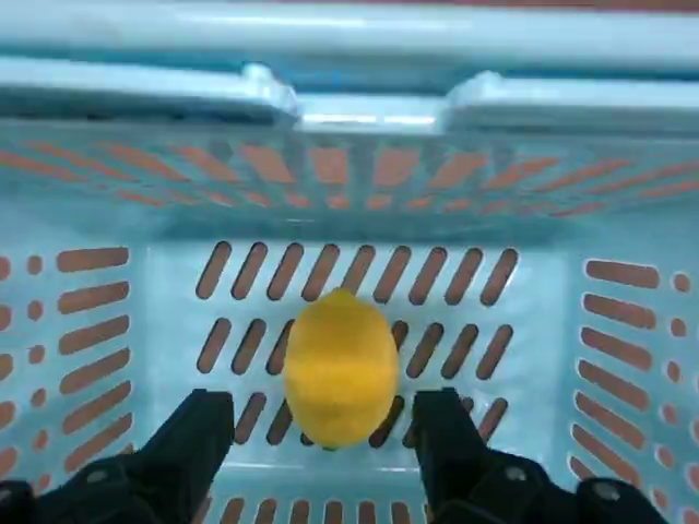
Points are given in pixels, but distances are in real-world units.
Distance (the point at (353,396), the point at (572,226)):
16 centimeters
the point at (572,226) behind the yellow fruit at pixel (340,366) (depth):
3 centimeters
straight-line distance the point at (499,108) to the yellow fruit at pixel (340,366):
15 centimeters
